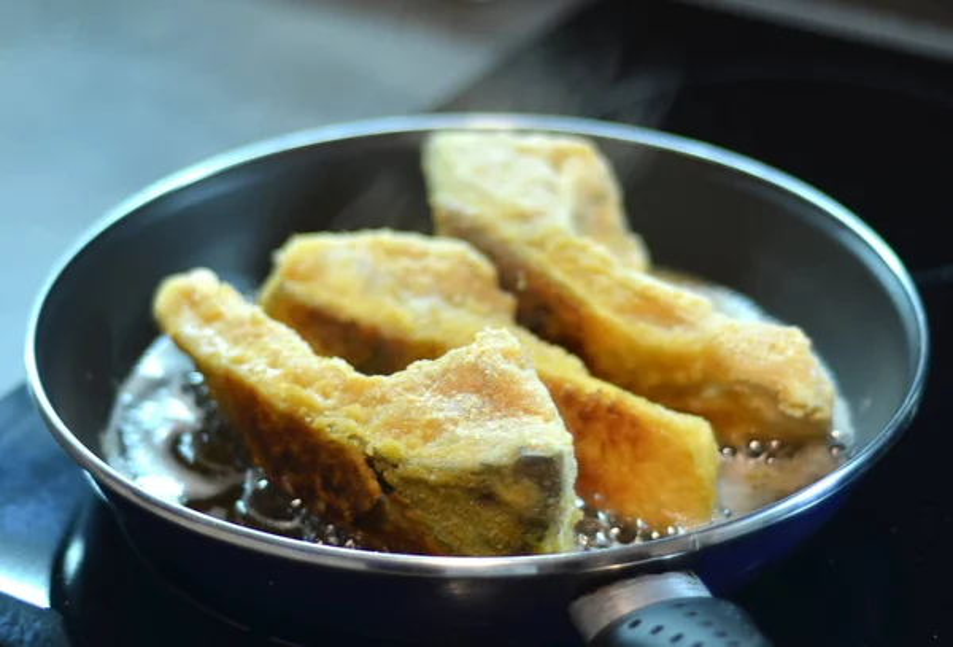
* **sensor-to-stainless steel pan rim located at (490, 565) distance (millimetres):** 377
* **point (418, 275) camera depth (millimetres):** 490
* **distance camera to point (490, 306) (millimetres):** 487
